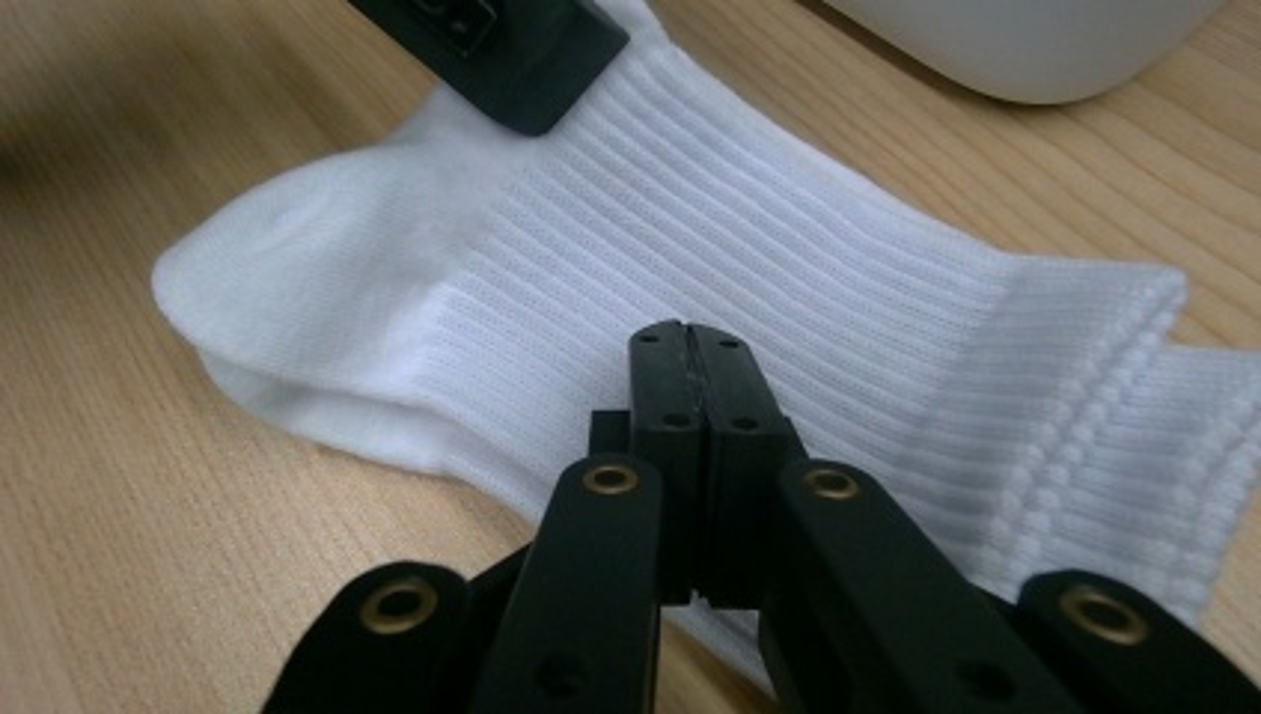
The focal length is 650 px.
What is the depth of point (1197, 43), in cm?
15.2
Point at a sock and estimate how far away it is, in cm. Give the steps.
Location: (831, 281)
Endpoints: (316, 161), (1245, 503)
Apparent size = sqrt((1245 - 316)^2 + (503 - 161)^2) = 990 px
Real size ≈ 16.1 cm
Depth = focal length * real size / apparent size = 650 * 16.1 / 990 = 10.6 cm
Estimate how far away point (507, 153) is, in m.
0.125
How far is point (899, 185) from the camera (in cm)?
13.8
